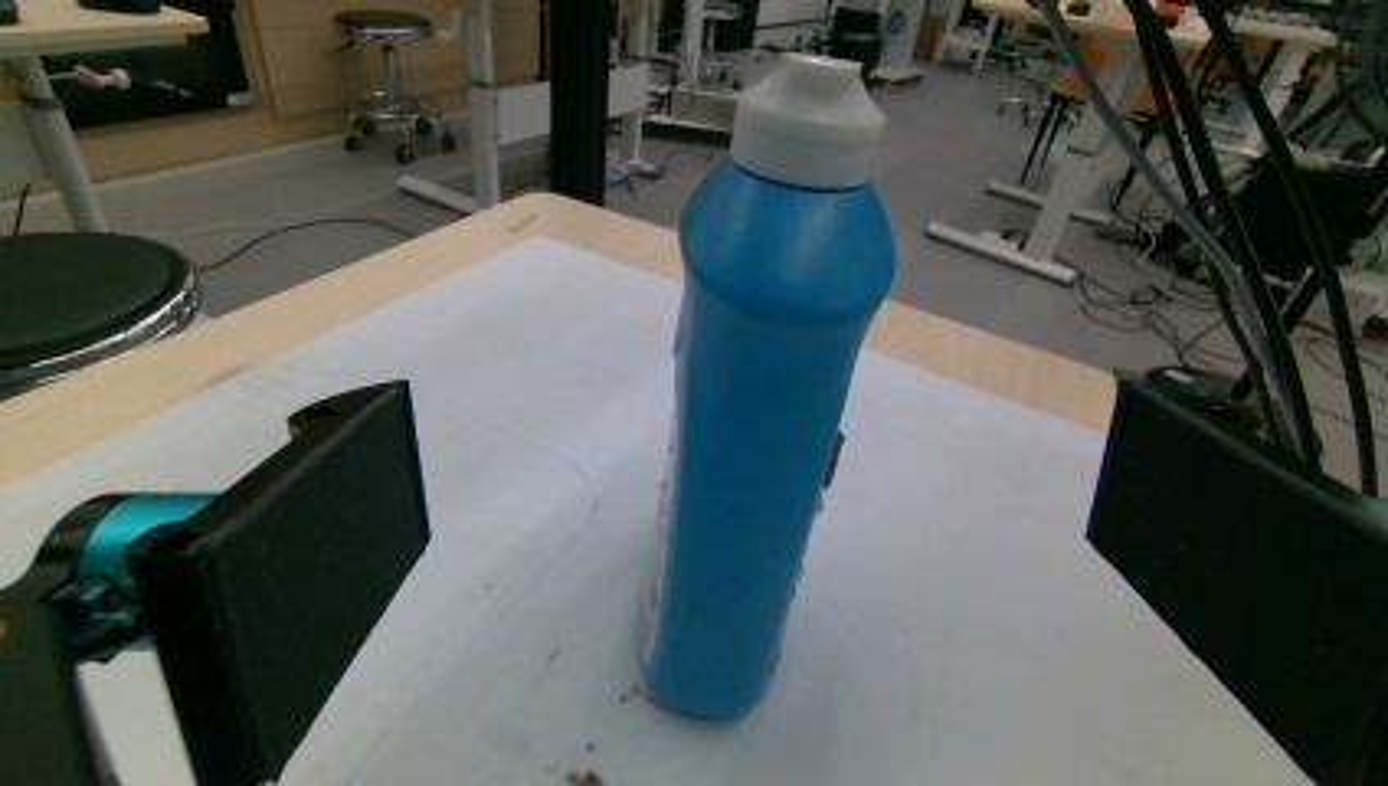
1. Quick check: width of the white cap located at (806, 122)?
A) 4.7 centimetres B) 3.1 centimetres C) 7.1 centimetres D) 10.8 centimetres
B
2. Could you tell me the width of the bottle located at (787, 250)?
A) 4.1 centimetres B) 8.2 centimetres
A
3. Measure the straight-line distance from the bottle located at (787, 250) to the white cap located at (806, 122).
A) 2.6 centimetres B) 5.2 centimetres C) 10.4 centimetres
A
4. Tell me the distance from the viewpoint to the white cap located at (806, 122).
A) 14.4 centimetres B) 24.0 centimetres
A
